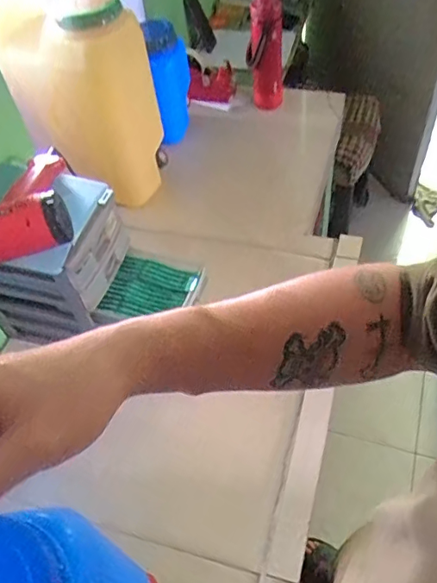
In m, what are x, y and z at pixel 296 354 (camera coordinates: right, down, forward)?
(0.050, 0.041, 0.329)

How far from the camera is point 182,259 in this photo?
46.05 inches

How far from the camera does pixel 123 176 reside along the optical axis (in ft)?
3.530

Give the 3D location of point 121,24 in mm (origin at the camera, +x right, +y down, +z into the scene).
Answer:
(-167, -457, 899)

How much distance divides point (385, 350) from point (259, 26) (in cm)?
100.8

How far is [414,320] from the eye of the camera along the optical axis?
34.8 cm

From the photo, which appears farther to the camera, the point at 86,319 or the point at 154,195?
the point at 154,195

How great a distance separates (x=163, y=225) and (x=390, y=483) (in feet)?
3.069

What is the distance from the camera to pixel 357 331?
34.2 centimetres

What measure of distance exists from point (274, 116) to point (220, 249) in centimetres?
41.9

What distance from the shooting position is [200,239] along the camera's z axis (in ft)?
3.692

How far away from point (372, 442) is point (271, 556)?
2.694 ft

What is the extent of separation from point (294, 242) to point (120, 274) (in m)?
0.392

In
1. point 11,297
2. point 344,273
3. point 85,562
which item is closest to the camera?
point 344,273

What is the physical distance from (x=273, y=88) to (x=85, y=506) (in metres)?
0.991

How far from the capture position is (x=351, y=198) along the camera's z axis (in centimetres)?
179.6

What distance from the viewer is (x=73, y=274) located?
28.49 inches

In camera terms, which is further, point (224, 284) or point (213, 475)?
point (224, 284)

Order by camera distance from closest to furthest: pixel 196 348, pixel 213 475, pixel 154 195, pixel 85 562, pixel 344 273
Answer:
pixel 196 348, pixel 344 273, pixel 85 562, pixel 213 475, pixel 154 195

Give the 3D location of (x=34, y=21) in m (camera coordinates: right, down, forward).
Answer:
(-0.321, -0.470, 0.917)

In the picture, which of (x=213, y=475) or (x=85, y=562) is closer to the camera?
(x=85, y=562)

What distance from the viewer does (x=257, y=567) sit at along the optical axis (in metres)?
0.702

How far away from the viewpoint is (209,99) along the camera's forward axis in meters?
1.313
